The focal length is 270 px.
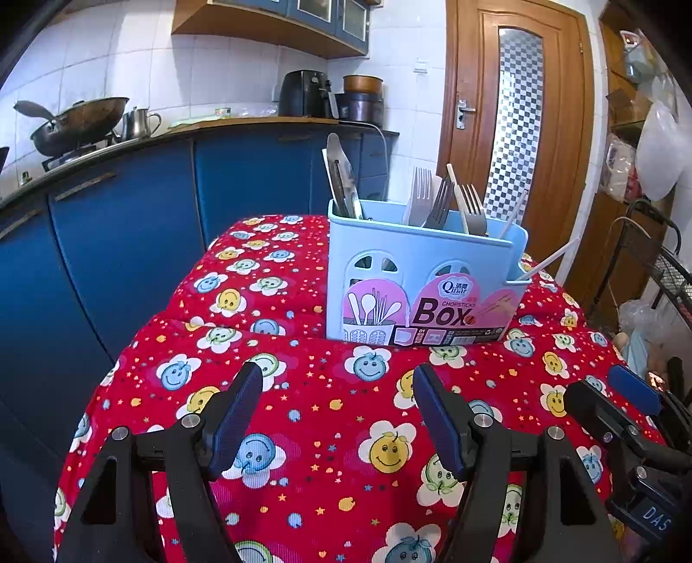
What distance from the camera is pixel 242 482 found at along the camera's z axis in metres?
0.124

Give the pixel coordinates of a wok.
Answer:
(74,121)

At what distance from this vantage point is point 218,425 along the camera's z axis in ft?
0.233

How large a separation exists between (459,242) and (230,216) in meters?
0.690

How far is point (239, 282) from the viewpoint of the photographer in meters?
0.294

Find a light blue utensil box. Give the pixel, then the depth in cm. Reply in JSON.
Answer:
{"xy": [415, 264], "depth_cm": 18.7}

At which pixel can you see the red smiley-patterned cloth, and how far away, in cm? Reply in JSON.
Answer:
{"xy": [329, 416], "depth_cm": 17.1}

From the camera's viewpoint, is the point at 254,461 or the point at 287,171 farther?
the point at 287,171

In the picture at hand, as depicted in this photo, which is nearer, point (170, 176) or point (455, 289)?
point (455, 289)

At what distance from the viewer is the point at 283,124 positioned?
0.707 metres

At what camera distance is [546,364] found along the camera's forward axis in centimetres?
20.2

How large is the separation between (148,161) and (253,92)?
3.051 ft

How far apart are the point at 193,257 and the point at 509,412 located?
74.0cm

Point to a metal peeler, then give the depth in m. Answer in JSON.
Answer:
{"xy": [342, 178], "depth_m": 0.208}

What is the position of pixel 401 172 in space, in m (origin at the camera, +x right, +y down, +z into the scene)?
(0.372, -0.756, 1.472)

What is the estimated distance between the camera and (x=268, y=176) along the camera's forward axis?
0.758 m

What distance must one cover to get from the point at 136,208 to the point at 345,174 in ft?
1.726

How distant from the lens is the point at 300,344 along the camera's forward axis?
0.742 feet

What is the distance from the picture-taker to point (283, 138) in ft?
2.413

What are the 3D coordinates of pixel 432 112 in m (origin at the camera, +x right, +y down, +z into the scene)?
(0.522, -1.039, 1.181)

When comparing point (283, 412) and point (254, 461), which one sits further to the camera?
point (283, 412)
